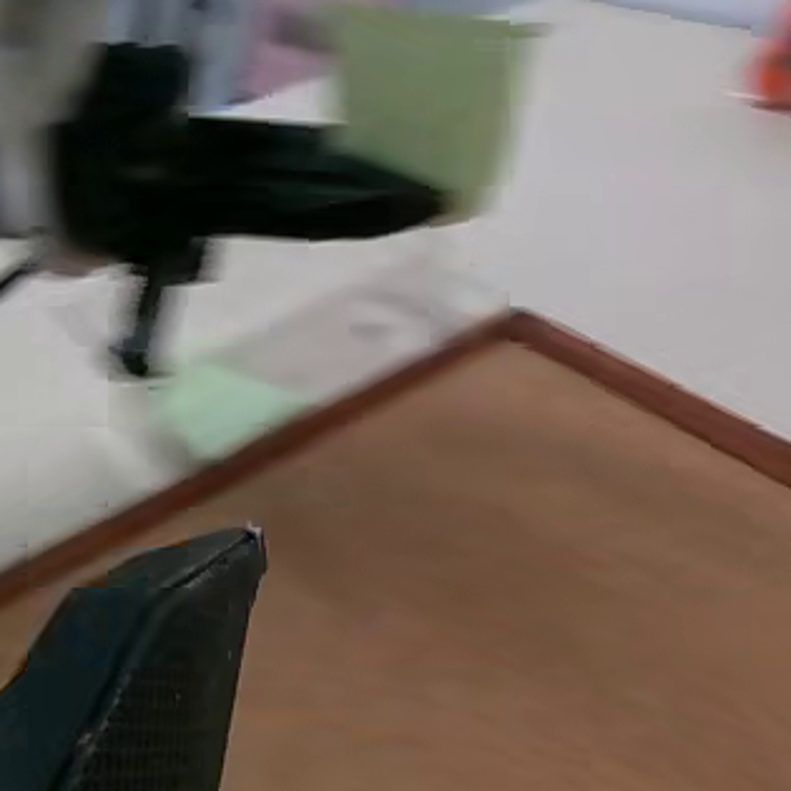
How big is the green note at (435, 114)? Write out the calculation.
True span ≈ 4.8 cm
Edges: (343, 102), (513, 125)
Span in the image = √((513 − 343)² + (125 − 102)²) = 172 px
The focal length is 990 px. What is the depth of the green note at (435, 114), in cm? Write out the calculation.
Distance = focal length × true span ÷ span in the image = 990 × 4.8 ÷ 172 = 27.6 cm
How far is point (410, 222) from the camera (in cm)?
28.4
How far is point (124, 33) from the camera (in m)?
0.257
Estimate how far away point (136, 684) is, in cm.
6.8
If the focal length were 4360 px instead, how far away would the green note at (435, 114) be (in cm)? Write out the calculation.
Distance = focal length × true span ÷ span in the image = 4360 × 4.8 ÷ 172 = 121.7 cm
